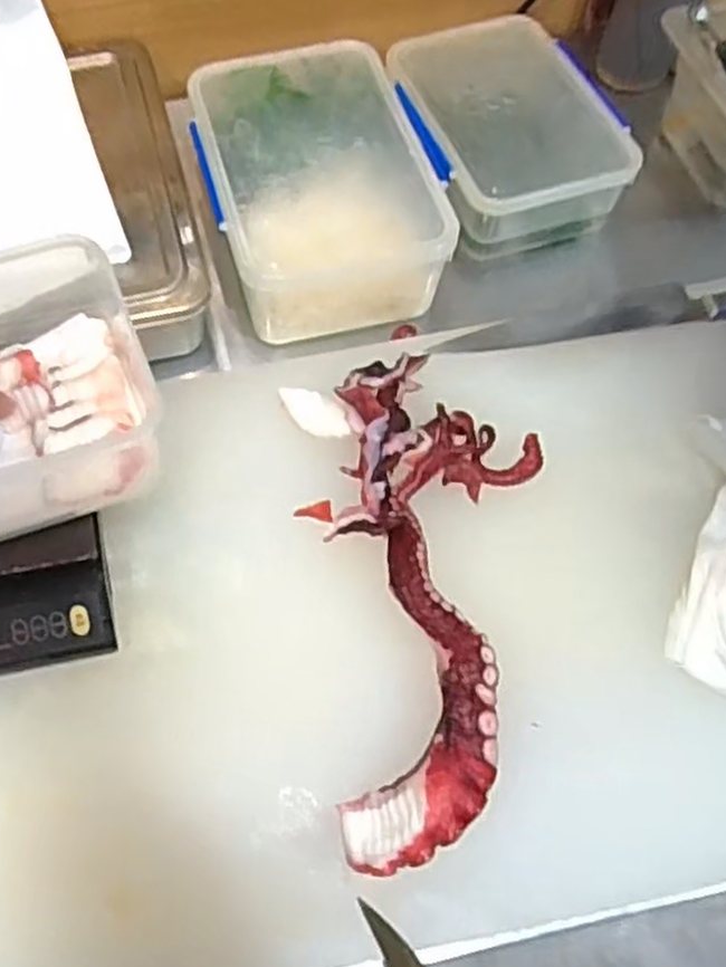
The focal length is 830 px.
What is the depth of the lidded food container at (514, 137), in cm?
68.3
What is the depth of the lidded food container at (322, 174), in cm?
65.5
